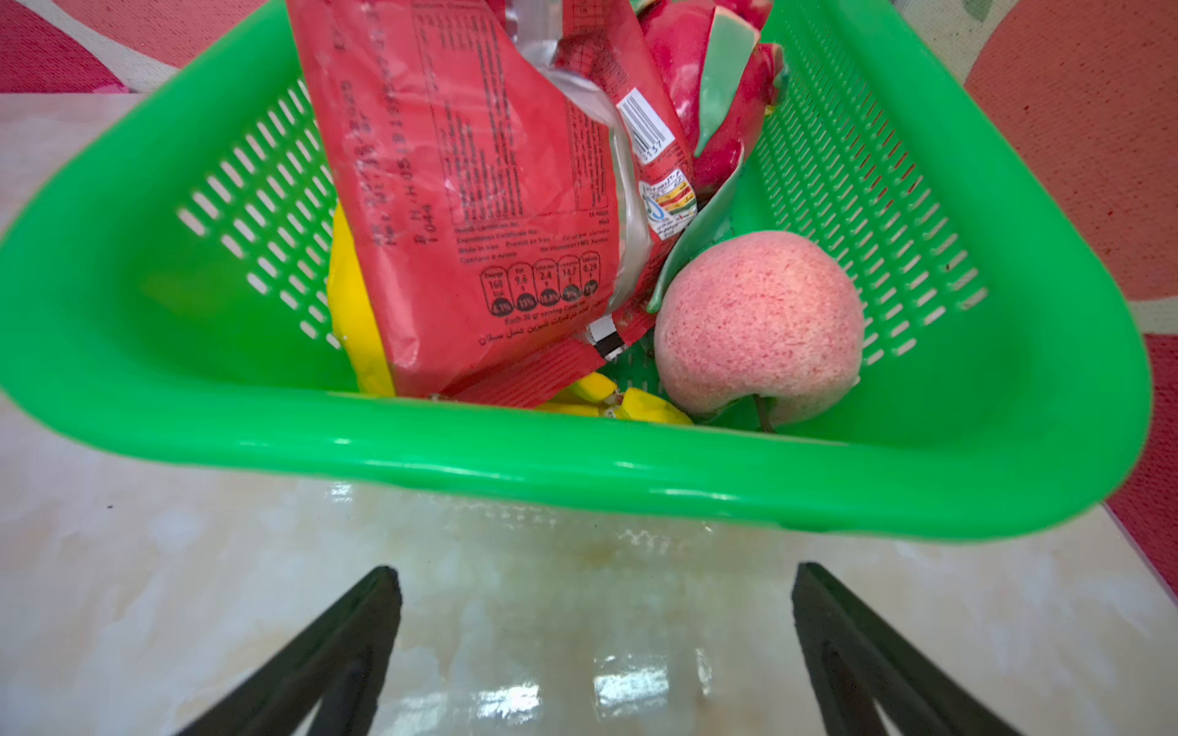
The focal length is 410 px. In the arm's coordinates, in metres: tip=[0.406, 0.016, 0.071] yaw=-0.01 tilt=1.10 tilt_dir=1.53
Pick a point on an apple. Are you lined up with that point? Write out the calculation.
Apple: pixel (758, 324)
Where the gripper would land, going straight down: (579, 626)
Offset right in the picture ≈ 0.050 m
Offset up in the picture ≈ 0.069 m
Picture right, in the arm's axes = (cos(yaw), sin(yaw)) = (cos(-0.01), sin(-0.01)) = (1.000, -0.010)
Picture up, in the arm's axes = (-sin(yaw), cos(yaw)) = (0.010, 1.000)
Move = offset right × picture right + offset up × picture up = 0.050 × (1.000, -0.010) + 0.069 × (0.010, 1.000) = (0.051, 0.069) m
Goal = tip + move = (0.406, 0.016) + (0.051, 0.069) = (0.457, 0.085) m
Distance to move = √(0.051² + 0.069²) = 0.086 m
Lined up (within 0.02 m)? 0.086 ≥ 0.02, so no
